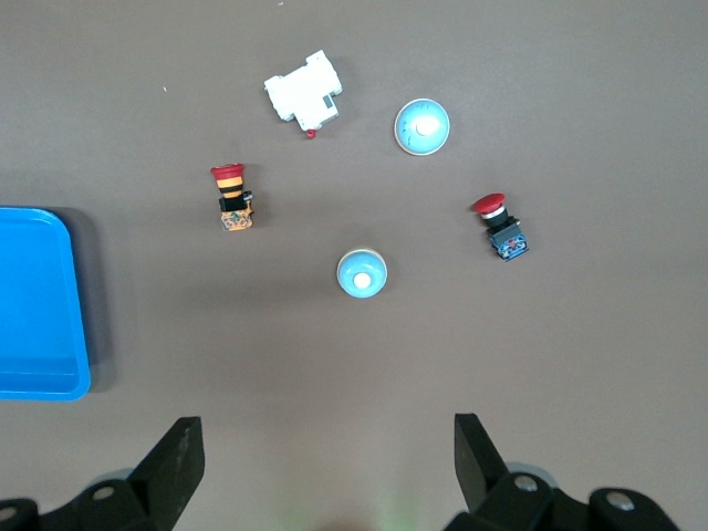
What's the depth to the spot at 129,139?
518 mm
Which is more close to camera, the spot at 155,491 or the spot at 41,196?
the spot at 155,491
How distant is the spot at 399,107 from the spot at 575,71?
205 mm
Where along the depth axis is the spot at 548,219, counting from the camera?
533 mm
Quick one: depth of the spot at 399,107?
504 mm
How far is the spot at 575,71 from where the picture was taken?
488 mm
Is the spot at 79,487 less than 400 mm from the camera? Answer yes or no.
no
